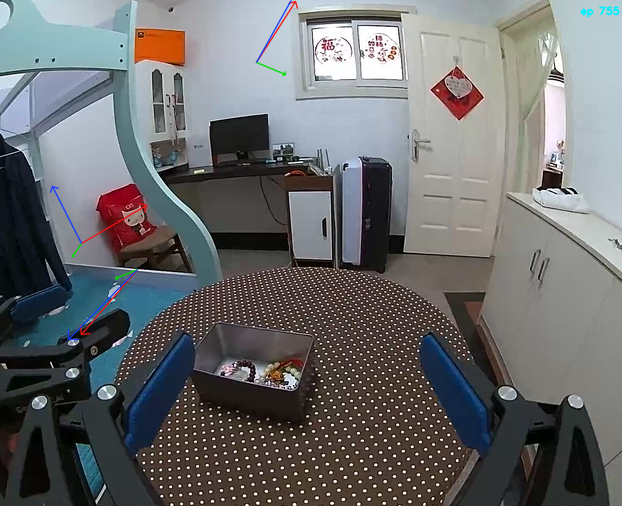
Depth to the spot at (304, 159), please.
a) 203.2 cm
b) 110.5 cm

a) 203.2 cm

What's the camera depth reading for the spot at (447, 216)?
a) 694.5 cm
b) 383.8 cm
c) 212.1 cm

c) 212.1 cm

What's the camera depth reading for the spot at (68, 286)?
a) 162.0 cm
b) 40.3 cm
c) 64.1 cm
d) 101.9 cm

d) 101.9 cm

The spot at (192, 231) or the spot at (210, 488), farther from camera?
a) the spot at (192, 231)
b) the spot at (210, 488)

a) the spot at (192, 231)

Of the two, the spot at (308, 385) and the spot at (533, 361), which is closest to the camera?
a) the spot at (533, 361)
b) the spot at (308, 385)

b) the spot at (308, 385)

